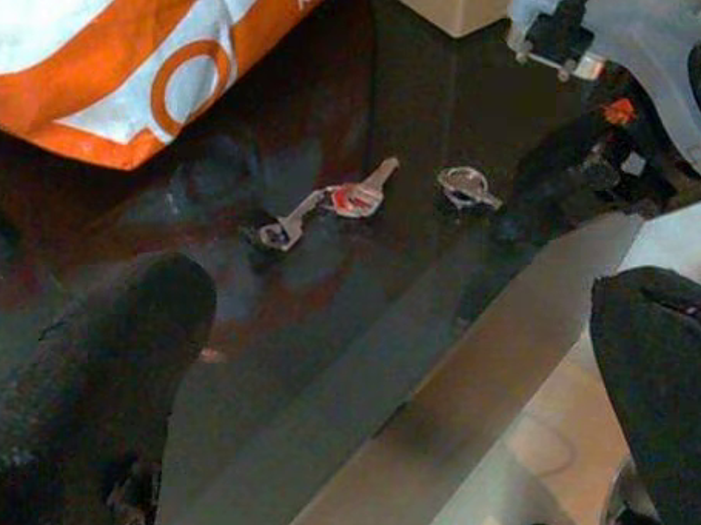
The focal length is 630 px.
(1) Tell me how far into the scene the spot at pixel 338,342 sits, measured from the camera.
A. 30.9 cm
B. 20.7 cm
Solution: A
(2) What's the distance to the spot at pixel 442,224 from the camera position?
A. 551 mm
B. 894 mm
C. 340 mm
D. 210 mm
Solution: C
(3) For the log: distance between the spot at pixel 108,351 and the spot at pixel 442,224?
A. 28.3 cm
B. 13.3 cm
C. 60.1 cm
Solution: A
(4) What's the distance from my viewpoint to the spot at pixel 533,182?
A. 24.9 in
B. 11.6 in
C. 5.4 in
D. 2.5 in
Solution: B
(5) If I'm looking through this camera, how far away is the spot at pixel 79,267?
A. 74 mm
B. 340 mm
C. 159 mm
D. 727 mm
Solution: B
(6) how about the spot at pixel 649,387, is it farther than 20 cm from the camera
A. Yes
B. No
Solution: B
